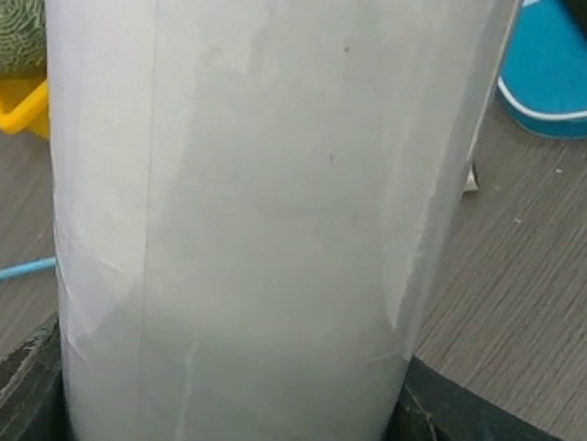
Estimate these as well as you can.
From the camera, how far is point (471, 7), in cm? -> Approximately 6.7 cm.
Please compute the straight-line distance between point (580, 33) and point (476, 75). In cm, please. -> Approximately 35.2 cm.
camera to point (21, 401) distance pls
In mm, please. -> Approximately 91 mm.
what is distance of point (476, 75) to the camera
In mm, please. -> Approximately 72 mm.
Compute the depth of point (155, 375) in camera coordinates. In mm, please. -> Approximately 84 mm.
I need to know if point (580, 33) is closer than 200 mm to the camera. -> No.
